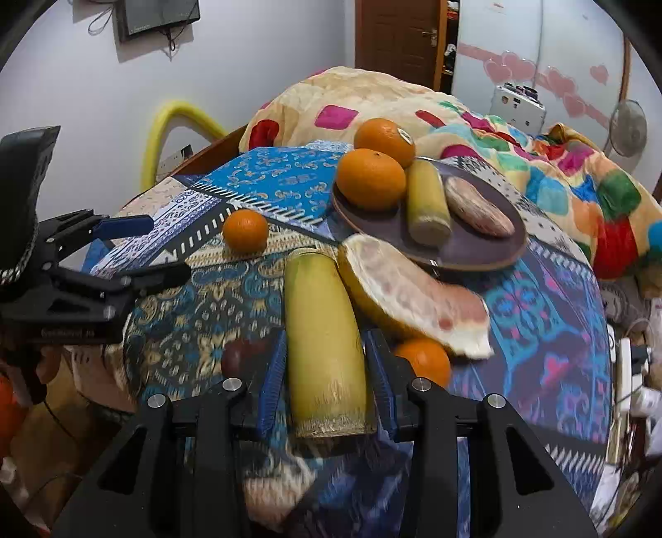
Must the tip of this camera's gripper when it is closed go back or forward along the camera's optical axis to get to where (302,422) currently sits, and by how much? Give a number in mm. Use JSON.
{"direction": "back", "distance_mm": 46}

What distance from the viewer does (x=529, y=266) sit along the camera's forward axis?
7.27 inches

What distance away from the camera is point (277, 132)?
0.596 m

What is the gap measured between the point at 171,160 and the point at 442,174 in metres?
1.264

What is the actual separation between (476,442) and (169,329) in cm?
18.3

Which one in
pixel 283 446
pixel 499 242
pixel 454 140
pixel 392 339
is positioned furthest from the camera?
pixel 454 140

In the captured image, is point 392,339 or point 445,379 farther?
point 392,339

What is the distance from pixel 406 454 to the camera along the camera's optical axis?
102 mm

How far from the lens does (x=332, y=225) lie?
0.220m

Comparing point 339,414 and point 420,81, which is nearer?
point 339,414

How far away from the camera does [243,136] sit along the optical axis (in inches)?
25.26

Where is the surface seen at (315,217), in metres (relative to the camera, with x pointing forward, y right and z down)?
(0.229, -0.008, -0.052)

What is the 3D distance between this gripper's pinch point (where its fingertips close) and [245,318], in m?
0.061

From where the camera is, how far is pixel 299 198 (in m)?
0.251

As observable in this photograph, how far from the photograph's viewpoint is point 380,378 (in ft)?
0.270

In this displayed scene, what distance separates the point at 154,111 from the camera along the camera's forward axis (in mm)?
796

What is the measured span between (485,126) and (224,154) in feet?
2.805

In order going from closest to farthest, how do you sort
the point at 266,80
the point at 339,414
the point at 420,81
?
1. the point at 339,414
2. the point at 266,80
3. the point at 420,81

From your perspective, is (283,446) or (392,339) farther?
(392,339)

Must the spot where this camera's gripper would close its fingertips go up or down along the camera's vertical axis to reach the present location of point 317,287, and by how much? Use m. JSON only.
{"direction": "up", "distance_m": 0.031}

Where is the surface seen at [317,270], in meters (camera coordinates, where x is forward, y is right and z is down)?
(0.131, -0.003, -0.002)

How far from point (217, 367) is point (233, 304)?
0.152 feet

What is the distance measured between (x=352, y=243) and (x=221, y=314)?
98 millimetres

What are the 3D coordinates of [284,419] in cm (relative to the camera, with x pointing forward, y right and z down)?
(11.7, -2.0, 7.5)

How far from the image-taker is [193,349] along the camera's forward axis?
144 millimetres

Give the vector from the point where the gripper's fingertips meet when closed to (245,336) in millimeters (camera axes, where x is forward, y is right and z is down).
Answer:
(23, -50, 2)

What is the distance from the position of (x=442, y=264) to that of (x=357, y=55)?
284.6cm
